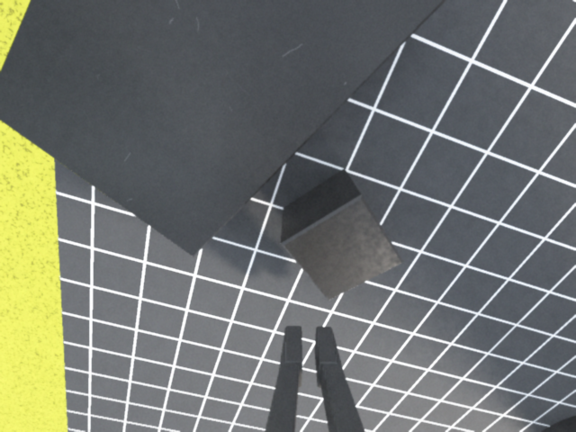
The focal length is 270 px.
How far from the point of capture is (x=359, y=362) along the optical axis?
0.20m

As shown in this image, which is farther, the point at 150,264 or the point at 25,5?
the point at 25,5

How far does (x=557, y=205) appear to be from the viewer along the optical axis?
0.455 feet

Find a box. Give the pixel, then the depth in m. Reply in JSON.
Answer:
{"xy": [191, 94], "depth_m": 0.087}

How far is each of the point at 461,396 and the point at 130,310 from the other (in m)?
0.26

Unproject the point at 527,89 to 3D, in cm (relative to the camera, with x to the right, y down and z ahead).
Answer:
(10.4, -5.5, 11.5)

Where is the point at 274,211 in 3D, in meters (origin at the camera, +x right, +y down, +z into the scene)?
(-0.007, -0.003, 0.142)

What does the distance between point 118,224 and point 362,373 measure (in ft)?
0.64

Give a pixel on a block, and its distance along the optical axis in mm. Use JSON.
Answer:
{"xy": [337, 237], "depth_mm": 106}

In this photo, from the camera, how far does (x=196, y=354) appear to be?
0.19 meters

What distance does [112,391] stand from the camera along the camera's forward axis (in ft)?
0.70

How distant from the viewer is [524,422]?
8.89 inches

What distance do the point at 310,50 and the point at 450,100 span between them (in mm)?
74

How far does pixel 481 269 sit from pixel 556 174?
0.06 meters

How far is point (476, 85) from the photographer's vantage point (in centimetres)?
11.5

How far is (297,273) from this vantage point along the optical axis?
16.0 centimetres

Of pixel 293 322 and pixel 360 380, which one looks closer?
pixel 293 322

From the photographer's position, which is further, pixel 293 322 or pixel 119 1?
pixel 293 322

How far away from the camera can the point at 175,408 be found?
0.22m
